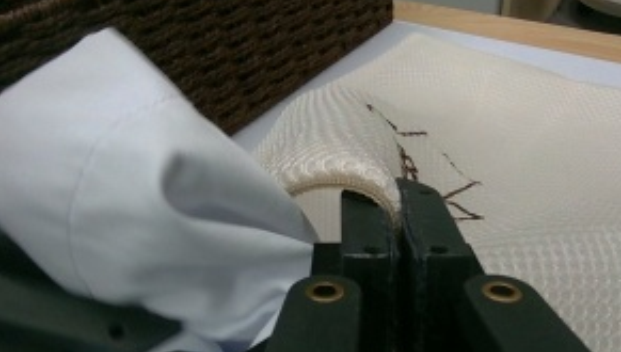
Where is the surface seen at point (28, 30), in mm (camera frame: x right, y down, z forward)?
(-129, -67, 224)

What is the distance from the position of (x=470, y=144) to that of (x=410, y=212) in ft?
0.677

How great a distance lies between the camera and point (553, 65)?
0.339 m

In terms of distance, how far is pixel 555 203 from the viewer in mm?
235

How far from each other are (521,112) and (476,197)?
8.1 centimetres

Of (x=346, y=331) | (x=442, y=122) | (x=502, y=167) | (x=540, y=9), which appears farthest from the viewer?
(x=540, y=9)

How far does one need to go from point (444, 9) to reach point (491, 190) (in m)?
0.275

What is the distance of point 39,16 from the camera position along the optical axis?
0.741 feet

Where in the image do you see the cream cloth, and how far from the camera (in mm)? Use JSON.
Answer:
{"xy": [579, 199], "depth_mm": 234}

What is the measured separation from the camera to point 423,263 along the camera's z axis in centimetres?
7.7

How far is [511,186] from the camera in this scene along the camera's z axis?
250 mm

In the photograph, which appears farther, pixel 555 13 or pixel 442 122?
pixel 555 13

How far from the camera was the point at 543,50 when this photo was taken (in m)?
0.362

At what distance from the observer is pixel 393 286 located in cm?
8.0

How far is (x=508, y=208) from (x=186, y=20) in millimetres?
212

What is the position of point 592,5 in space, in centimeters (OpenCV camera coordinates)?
(98.4, -59.6, 155.4)

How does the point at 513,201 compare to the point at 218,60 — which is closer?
the point at 513,201

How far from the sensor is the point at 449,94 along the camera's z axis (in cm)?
31.8
